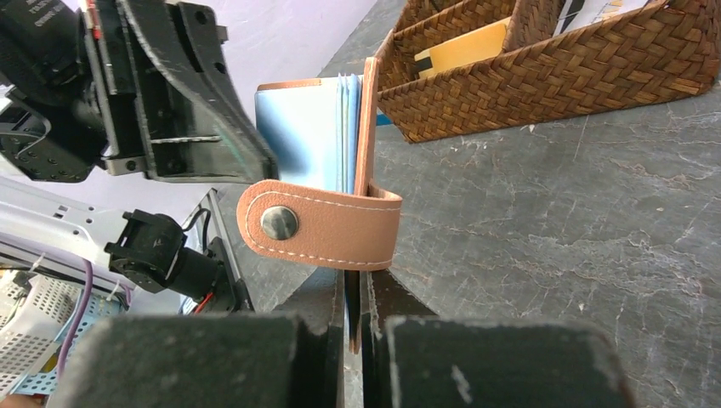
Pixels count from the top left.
Need depth of the point at (77, 288) from the camera.
=> approx. 30.6 in
Which is farther out, the point at (650, 139) or the point at (416, 226)?
=> the point at (416, 226)
How far is the point at (416, 226) from the point at (650, 139)?
=> approx. 7.3 in
Estimate the camera's range to the point at (487, 166).
=> approx. 12.8 in
